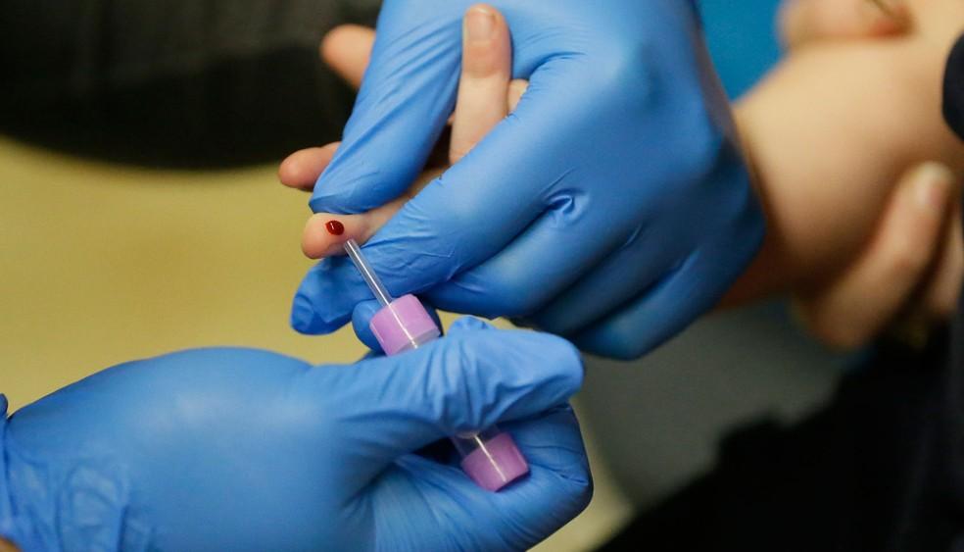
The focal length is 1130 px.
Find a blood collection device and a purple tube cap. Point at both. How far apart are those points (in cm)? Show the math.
Blood collection device: pixel (413, 333), depth ~ 24.4 cm
Purple tube cap: pixel (403, 326), depth ~ 24.4 cm
Difference across the image ~ 0.3 cm
Depth difference = 24.4 - 24.4 = 0.0 cm
Total distance = sqrt(difference across the image**2 + depth difference**2) = sqrt(0.3**2 + 0.0**2) = 0.3 cm
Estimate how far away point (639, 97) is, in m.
0.27
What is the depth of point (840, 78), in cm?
33.2
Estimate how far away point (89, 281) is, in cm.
34.3
